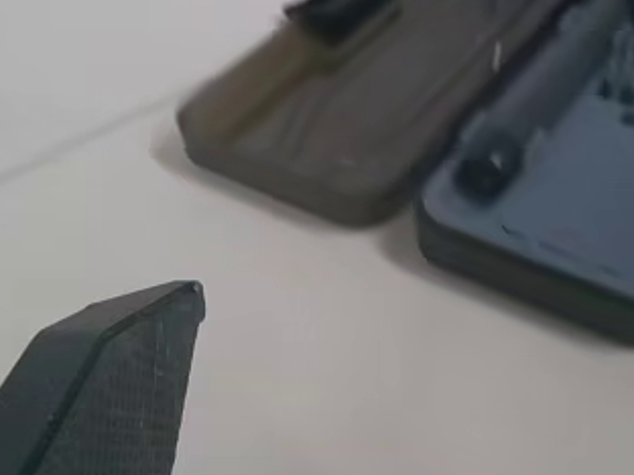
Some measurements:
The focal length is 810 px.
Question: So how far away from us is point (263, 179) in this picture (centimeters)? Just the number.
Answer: 24.9

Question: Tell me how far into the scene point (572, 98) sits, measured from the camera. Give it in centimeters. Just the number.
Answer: 24.1

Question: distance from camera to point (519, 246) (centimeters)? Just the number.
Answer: 20.1

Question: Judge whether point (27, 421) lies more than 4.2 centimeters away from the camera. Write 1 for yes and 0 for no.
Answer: 1

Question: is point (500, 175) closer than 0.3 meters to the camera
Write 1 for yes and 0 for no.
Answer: 1

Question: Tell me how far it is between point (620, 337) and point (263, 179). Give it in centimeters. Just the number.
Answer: 11.5

